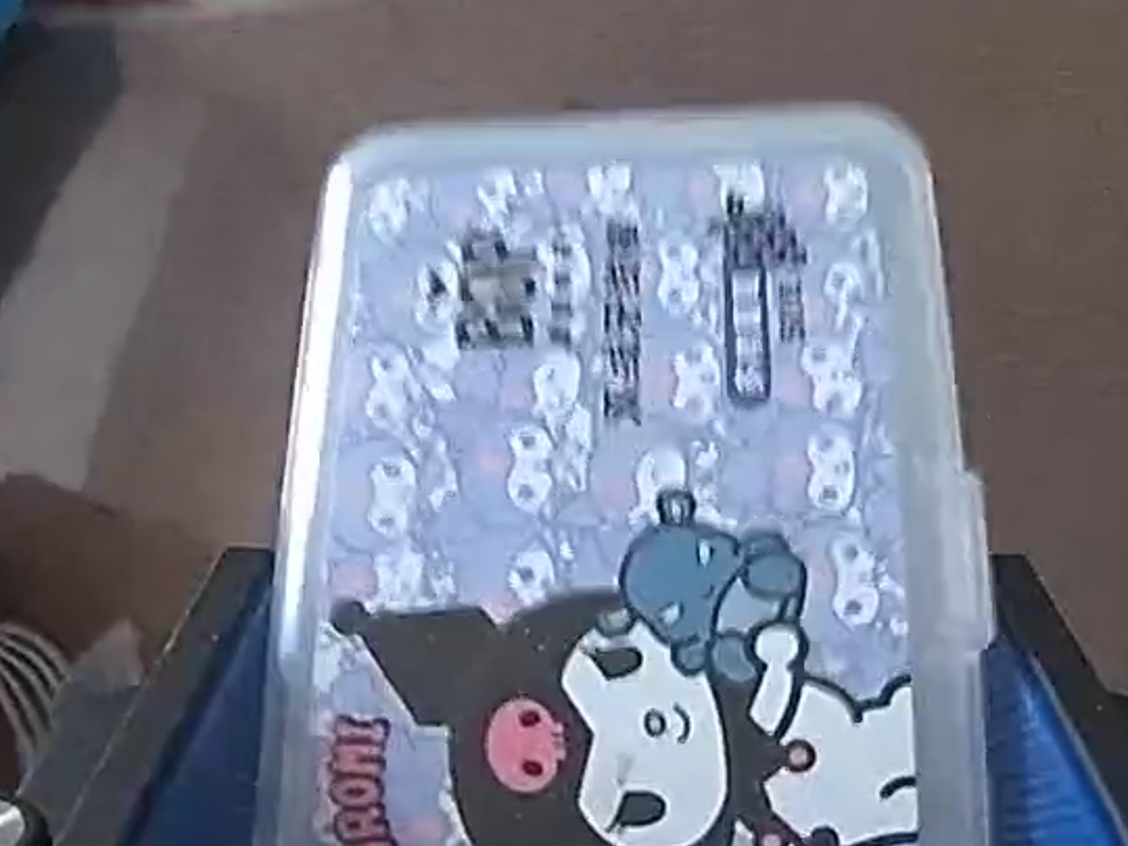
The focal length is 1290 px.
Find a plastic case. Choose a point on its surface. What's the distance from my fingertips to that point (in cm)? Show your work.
Where the fingertips would meet: at (619, 601), depth ≈ 12.9 cm
Plastic case: at (627, 817), depth ≈ 9.5 cm
Ahead = object depth - fingertip depth = 9.5 - 12.9 = -3.4 cm
Right of the fingertips ≈ 0.0 cm
Down from the fingertips ≈ 0.9 cm
Distance = √(ahead² + right² + down²) = √((-3.4)² + 0.0² + 0.9²) = 3.5 cm
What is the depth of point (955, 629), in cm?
10.1
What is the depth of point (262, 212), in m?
0.164
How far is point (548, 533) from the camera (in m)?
0.107
